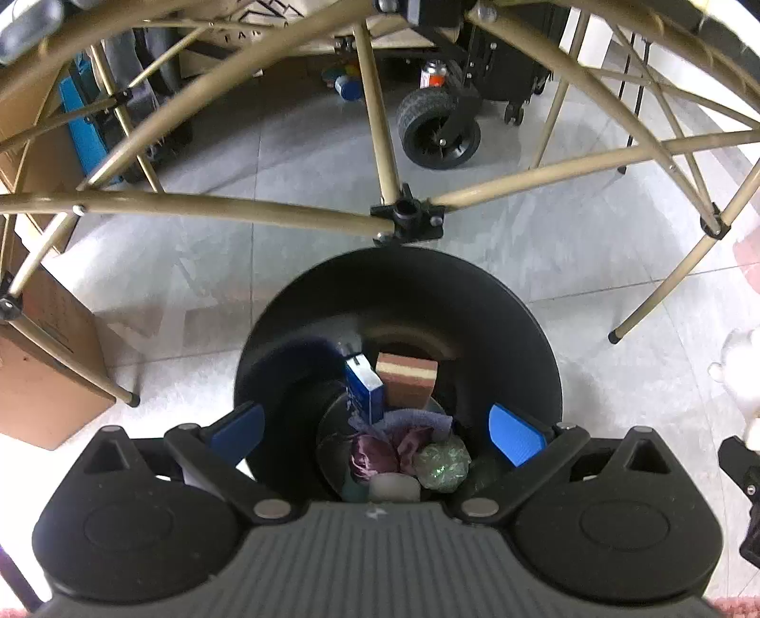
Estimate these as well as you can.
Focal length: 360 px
[request] Which one is deeper in the image, the round black trash bin or the striped sponge?
[reply] That would be the striped sponge.
[request] Tell me which of the black wheeled cart and the crumpled green wad is more distant from the lens.
[reply] The black wheeled cart.
[request] In this picture, how far from the camera is the blue carton?
[reply] About 39 centimetres from the camera.
[request] Can I get the width of the striped sponge?
[reply] It measures about 6 centimetres.
[request] I need the actual distance from the round black trash bin located at x=399, y=295 to the black wheeled cart located at x=439, y=128, not the on-screen one.
[reply] Roughly 48 centimetres.
